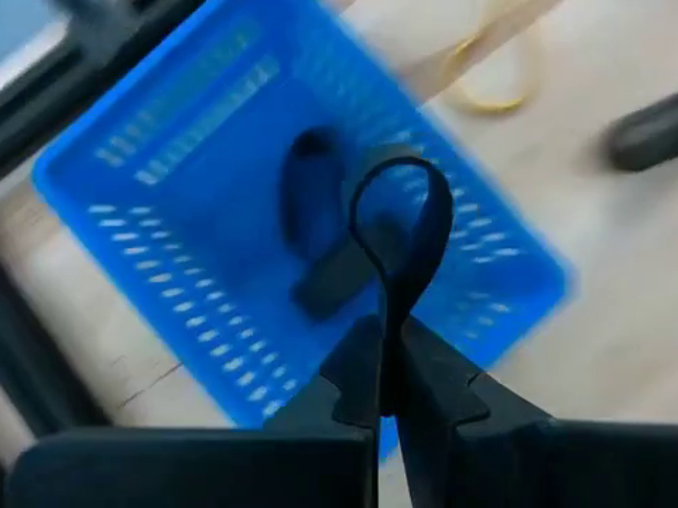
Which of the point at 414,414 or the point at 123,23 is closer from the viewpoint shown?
the point at 414,414

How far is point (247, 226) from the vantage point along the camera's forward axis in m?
0.21

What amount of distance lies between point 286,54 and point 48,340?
0.549 ft

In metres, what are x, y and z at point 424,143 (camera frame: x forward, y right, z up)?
(0.155, 0.029, 0.038)

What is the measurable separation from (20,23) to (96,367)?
0.545ft

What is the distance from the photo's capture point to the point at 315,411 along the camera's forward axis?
6.1 cm

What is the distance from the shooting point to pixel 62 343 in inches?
8.43

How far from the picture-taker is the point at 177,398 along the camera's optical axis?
0.21 meters

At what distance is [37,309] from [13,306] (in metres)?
0.01

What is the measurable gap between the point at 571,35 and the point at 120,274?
21.3 cm

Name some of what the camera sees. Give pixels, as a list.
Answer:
- black rubber band [394, 242]

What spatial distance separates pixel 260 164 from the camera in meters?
0.21

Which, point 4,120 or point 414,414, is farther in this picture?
point 4,120

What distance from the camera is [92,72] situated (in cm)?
19.9

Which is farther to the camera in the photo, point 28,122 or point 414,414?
point 28,122

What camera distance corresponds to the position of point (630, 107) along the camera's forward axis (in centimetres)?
20.1

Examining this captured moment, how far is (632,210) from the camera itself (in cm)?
19.9

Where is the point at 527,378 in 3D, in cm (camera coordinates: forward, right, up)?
(19.9, 8.3, -5.5)
